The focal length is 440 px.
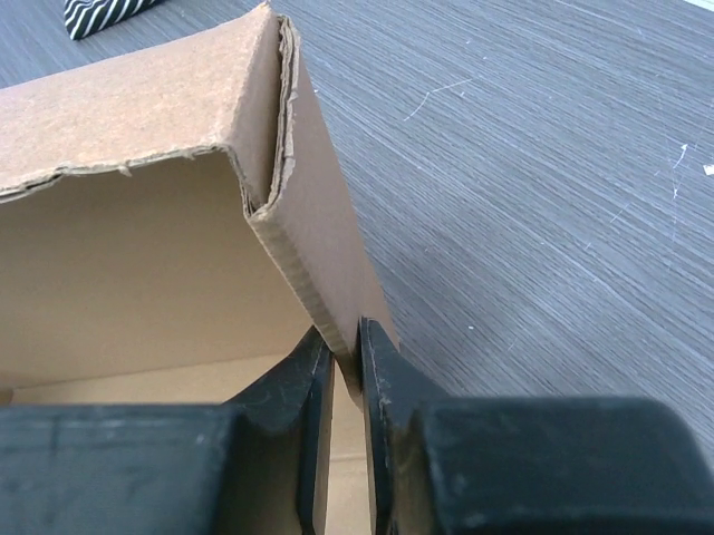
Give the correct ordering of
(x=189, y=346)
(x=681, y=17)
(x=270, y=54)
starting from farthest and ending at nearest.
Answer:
(x=681, y=17)
(x=189, y=346)
(x=270, y=54)

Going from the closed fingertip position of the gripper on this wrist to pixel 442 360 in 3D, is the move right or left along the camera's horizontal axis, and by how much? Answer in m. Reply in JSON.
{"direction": "right", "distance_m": 0.051}

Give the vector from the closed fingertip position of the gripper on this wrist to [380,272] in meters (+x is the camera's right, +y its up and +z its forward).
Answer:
(0.020, 0.018, 0.114)

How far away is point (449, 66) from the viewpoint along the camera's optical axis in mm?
314

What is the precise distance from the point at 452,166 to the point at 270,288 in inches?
6.17

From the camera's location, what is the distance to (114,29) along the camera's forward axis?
1.398ft

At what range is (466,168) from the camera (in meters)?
0.278

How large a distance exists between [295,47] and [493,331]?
17.8 centimetres

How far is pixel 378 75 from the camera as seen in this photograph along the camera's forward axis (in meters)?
0.326

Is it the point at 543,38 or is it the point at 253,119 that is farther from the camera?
the point at 543,38

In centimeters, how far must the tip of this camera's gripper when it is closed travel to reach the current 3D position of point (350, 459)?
10.6

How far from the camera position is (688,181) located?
24.3 cm

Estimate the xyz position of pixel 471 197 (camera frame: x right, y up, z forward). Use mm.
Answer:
(74, 46, 270)

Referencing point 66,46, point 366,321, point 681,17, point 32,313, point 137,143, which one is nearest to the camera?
point 137,143

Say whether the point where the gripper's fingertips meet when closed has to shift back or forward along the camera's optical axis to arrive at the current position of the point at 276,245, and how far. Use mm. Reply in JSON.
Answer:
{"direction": "back", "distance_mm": 63}

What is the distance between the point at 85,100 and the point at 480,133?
0.775 feet

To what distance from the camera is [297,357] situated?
10.6cm

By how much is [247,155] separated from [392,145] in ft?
0.760

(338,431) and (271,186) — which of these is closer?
(271,186)

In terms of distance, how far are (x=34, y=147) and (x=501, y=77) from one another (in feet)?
0.945

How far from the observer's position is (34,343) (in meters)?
0.229

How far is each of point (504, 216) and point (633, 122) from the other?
10.1 centimetres

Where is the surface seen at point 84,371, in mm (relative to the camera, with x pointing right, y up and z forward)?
(-161, -60, 262)

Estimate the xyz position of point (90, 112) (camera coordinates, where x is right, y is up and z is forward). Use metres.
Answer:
(-0.063, 0.039, 0.105)

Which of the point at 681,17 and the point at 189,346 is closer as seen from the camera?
the point at 189,346

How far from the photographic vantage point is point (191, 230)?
15.5 centimetres

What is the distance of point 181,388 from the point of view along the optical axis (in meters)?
0.254
